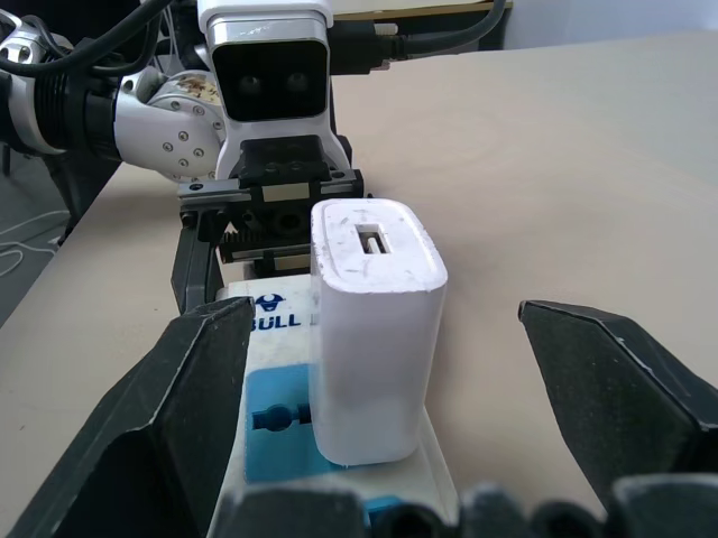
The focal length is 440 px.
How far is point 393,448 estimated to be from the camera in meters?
0.114

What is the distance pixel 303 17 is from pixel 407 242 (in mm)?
98

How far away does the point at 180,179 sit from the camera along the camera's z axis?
0.286m

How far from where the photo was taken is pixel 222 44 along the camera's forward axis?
0.477ft

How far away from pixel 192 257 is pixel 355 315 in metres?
0.095

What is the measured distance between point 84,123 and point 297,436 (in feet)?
0.780

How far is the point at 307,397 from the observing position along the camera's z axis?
0.130 meters

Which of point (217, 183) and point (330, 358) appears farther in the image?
point (217, 183)

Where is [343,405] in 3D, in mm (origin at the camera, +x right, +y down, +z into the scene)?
(-2, 33, 105)

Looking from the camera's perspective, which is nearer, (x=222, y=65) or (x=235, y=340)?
(x=235, y=340)

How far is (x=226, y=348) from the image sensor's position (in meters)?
0.086

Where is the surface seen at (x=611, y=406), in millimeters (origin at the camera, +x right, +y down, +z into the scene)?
(42, 23, 72)

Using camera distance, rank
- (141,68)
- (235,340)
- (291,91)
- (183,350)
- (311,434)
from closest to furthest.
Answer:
(183,350) → (235,340) → (311,434) → (291,91) → (141,68)

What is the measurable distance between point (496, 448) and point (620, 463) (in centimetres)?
7.6

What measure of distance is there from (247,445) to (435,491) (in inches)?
2.06

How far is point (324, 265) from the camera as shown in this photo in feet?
0.321

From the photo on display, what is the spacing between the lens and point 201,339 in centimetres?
7.3

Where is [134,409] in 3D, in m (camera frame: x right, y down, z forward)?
(-0.030, 0.019, 0.059)

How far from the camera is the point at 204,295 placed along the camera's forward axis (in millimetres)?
152

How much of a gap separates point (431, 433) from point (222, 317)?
0.076 metres

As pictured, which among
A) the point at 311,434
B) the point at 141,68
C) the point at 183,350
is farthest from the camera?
the point at 141,68

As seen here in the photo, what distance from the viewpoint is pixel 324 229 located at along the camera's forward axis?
11.2cm

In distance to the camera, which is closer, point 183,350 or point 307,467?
point 183,350
